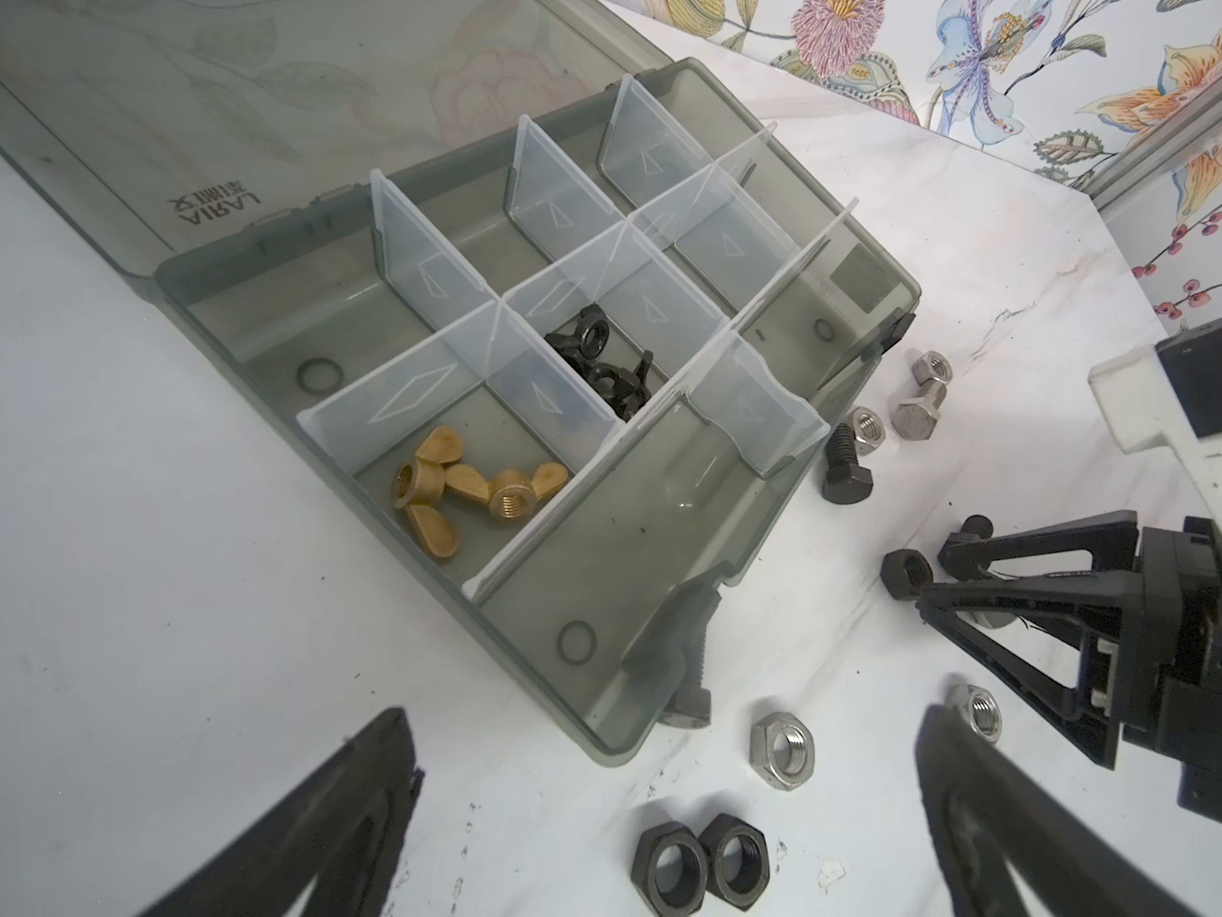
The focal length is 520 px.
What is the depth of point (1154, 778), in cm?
30.0
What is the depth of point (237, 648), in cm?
16.4
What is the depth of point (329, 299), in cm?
21.3
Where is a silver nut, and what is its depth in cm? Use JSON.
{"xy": [779, 733], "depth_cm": 21.3}
